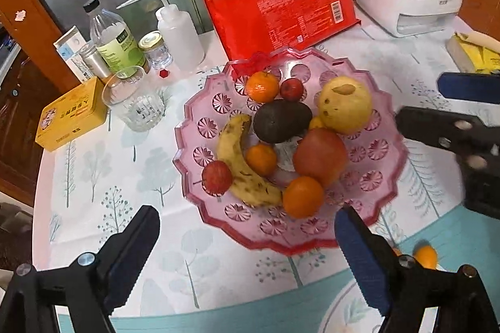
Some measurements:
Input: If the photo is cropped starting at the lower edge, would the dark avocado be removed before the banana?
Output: no
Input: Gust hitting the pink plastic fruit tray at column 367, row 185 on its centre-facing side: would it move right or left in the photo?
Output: right
